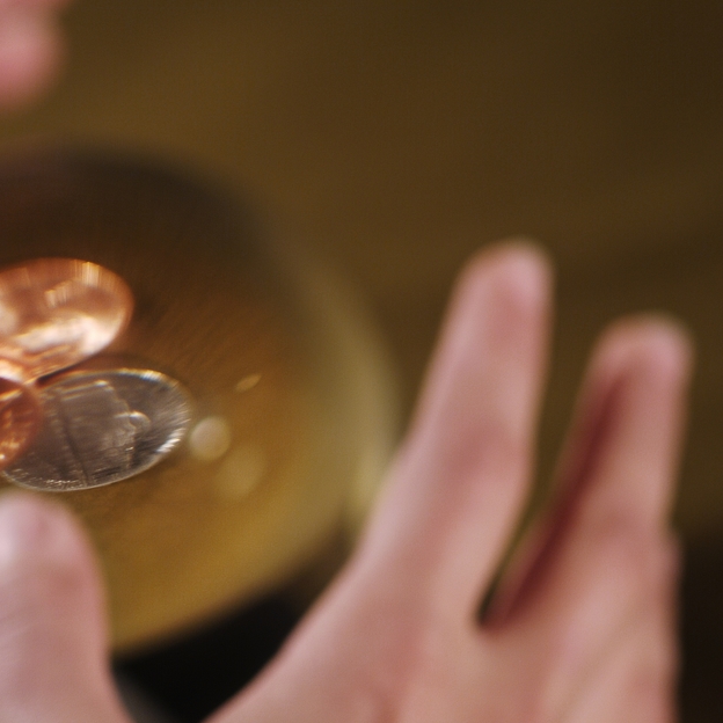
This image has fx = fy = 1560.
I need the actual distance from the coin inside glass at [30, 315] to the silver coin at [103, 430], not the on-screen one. 0.5 inches
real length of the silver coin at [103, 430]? 0.8 inches
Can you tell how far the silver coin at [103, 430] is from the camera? 5.9 inches
